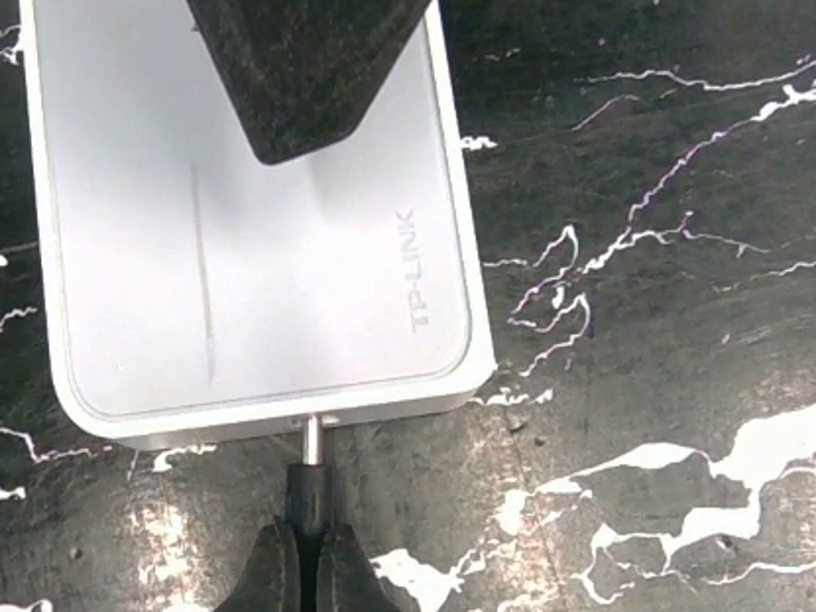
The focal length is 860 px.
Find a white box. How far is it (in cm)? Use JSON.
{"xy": [266, 288], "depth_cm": 13.5}
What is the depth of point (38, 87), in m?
0.14
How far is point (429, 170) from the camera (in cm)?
13.5
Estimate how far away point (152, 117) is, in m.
0.14
